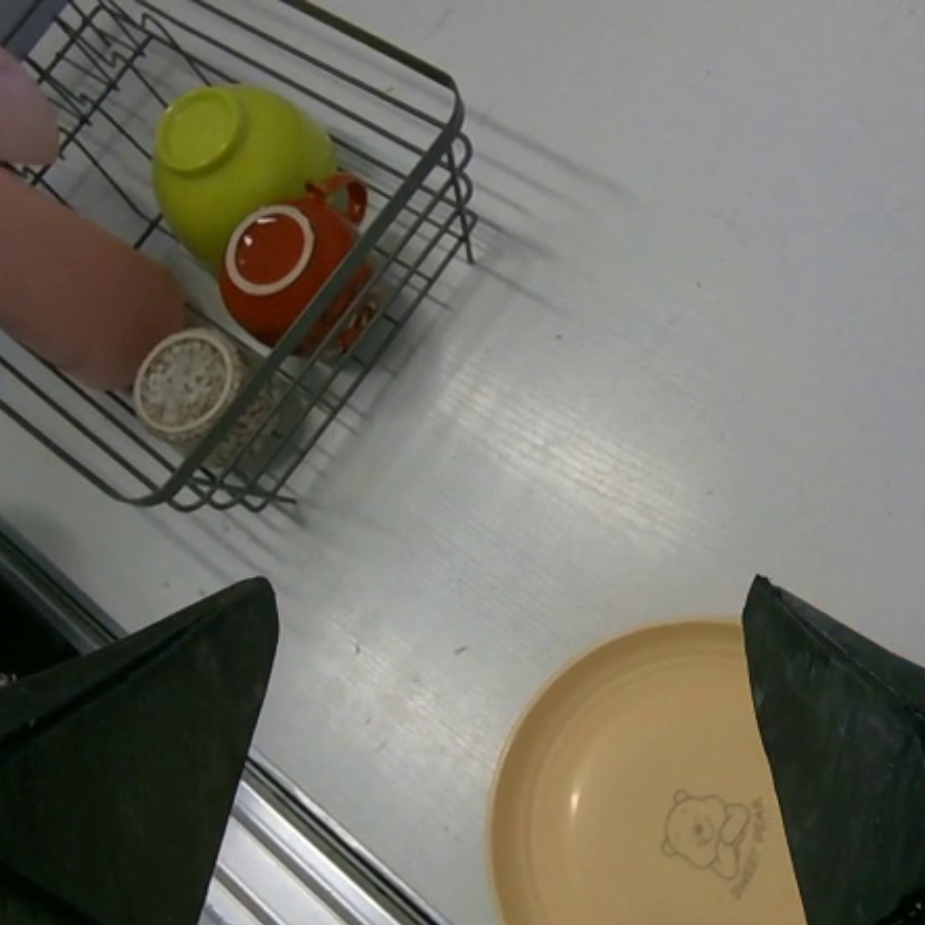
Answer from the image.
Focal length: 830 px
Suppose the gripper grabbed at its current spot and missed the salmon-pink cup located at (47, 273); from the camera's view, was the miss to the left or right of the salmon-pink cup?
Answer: right
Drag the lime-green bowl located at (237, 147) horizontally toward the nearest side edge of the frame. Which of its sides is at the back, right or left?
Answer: right
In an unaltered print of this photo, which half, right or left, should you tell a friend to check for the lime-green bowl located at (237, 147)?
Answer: left
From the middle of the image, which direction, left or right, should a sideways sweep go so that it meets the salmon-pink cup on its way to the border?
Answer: left
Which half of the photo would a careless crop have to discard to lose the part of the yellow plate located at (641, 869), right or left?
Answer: right
